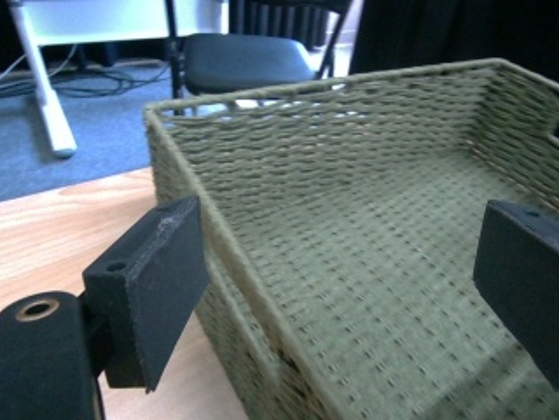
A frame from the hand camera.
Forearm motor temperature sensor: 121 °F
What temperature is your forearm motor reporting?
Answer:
121 °F
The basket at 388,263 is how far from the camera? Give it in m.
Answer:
0.315 meters.
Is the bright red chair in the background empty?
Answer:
It's empty, but dark, not bright red.
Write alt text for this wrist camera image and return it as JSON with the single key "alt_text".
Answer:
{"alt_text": "Two dark gripper fingers on either side of the edge of an empty woven green basket on a wooden surface, with a chair in the background."}
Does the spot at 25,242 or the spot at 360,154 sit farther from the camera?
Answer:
The spot at 360,154.
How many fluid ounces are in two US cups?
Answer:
16 fluid ounces
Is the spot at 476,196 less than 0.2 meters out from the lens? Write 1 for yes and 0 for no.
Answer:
0
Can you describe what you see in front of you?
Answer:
My two dark gripper fingers are on either side of the near edge of a greenish woven basket, which looks empty and sits on a light wooden surface. Behind it are a dark chair, a white leg of some furniture and cables on a blue-grey floor.
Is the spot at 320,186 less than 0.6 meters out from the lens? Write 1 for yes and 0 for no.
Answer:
1
